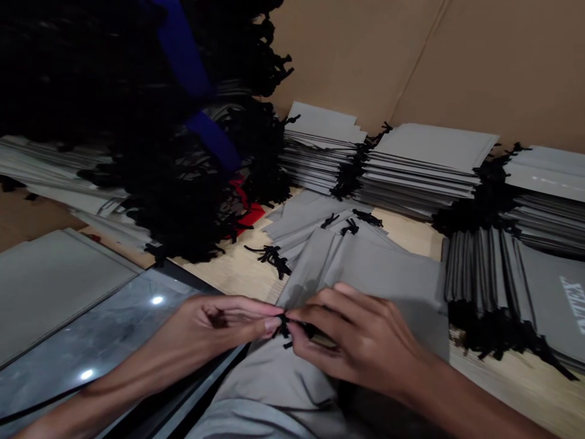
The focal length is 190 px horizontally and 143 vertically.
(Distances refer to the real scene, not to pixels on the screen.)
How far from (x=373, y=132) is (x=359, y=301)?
21.43 inches

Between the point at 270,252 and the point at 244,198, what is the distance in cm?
12.9

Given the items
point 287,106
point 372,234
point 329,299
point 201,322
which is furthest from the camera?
point 287,106

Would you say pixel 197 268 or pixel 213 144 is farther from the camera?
pixel 197 268

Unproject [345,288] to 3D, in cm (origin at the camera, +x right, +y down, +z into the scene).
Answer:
(5.6, 9.7, 20.0)

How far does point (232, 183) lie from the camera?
0.298 meters

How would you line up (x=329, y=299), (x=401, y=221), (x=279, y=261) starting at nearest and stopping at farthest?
(x=329, y=299), (x=279, y=261), (x=401, y=221)

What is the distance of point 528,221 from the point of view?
0.261 meters

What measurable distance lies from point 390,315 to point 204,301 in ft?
0.621

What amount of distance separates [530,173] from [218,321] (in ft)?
1.777

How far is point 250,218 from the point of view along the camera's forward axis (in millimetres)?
372

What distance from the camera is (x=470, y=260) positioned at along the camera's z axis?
0.257 metres

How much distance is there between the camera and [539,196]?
9.25 inches

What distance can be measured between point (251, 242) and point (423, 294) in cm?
27.9

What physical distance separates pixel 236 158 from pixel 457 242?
0.394 meters

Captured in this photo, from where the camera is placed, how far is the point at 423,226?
0.363 metres

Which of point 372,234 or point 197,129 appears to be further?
point 372,234

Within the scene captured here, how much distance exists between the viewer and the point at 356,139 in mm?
473

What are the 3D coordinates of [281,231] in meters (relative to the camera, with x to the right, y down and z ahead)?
(-0.019, 0.028, 0.352)

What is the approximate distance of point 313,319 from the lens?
177 millimetres

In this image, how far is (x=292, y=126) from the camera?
464mm

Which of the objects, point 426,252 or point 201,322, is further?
point 426,252

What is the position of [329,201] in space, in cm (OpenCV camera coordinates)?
(8.3, -5.2, 41.0)
